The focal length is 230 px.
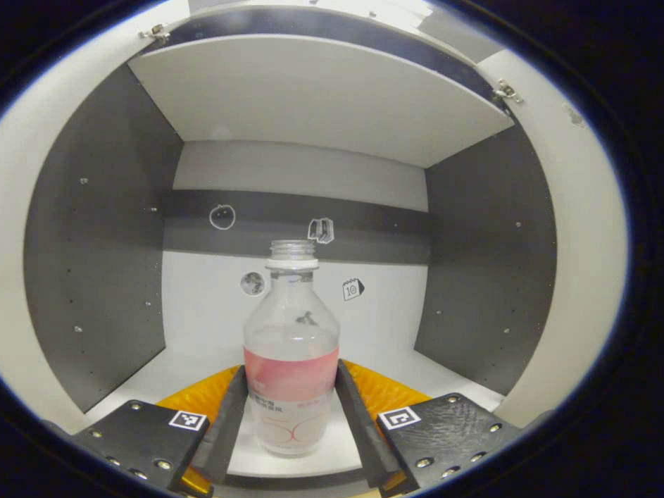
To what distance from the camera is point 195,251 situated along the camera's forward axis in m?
0.359

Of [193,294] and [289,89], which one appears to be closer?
[289,89]

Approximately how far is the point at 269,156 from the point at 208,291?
12.73 inches

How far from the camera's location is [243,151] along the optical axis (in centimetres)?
39.1

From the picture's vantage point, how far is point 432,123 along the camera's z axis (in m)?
0.302

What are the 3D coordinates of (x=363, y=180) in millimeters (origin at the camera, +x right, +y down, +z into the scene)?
(72, -163, 458)

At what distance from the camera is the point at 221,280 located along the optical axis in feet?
1.221

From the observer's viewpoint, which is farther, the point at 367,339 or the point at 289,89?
the point at 367,339

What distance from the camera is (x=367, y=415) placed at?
7.9 centimetres

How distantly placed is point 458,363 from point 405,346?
16.2cm

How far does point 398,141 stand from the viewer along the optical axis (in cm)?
39.1

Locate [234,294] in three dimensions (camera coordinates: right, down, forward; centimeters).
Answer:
(-17.7, 9.7, 37.8)

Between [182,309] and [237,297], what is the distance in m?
0.117

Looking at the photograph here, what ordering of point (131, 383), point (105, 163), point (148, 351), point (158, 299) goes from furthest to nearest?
point (158, 299), point (148, 351), point (131, 383), point (105, 163)

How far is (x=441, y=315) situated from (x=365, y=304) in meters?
0.171

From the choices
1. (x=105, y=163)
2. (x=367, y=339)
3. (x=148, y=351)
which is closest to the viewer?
(x=105, y=163)

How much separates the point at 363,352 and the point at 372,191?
39.0 centimetres

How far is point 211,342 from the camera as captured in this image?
35.9 centimetres

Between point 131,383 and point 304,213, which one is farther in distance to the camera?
point 304,213

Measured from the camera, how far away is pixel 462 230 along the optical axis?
1.292 feet

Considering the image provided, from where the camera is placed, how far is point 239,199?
38.7 cm

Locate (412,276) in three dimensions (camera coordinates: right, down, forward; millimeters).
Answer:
(184, 68, 482)

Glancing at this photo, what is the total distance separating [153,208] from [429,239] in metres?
0.569
